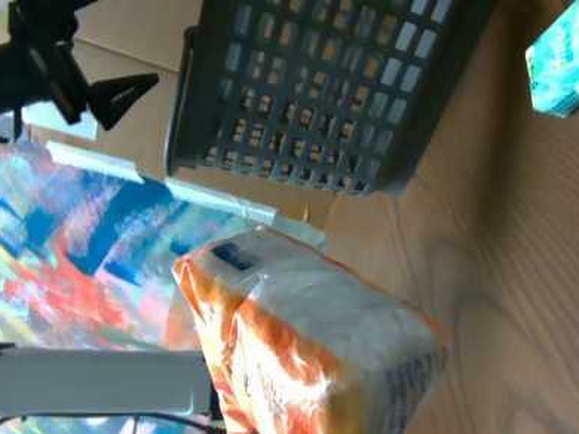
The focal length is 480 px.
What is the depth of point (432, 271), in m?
0.45
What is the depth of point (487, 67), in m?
0.46
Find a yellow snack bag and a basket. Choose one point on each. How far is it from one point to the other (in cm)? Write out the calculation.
Yellow snack bag: at (327, 354), depth ≈ 6.8 cm
Basket: at (319, 79), depth ≈ 49.8 cm
Gap in the image plane ≈ 20.5 cm
Depth gap = 49.8 - 6.8 = 43.0 cm
Straight-line distance = √(gap in the image plane² + depth gap²) = √(20.5² + 43.0²) = 47.6 cm
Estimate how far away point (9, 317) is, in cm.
112.3
